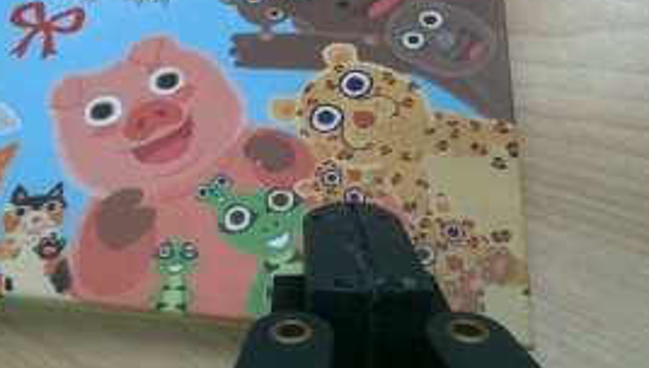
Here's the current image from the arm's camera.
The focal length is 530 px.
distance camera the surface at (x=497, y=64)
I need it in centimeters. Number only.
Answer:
14.3
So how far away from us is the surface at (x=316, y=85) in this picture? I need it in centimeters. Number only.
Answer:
13.9
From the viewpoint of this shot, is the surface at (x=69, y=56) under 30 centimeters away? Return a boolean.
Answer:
True
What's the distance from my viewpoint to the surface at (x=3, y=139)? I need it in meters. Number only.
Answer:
0.132
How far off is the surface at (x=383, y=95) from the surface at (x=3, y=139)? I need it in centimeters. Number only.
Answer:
9.8
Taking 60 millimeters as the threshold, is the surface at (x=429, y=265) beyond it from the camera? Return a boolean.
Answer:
True
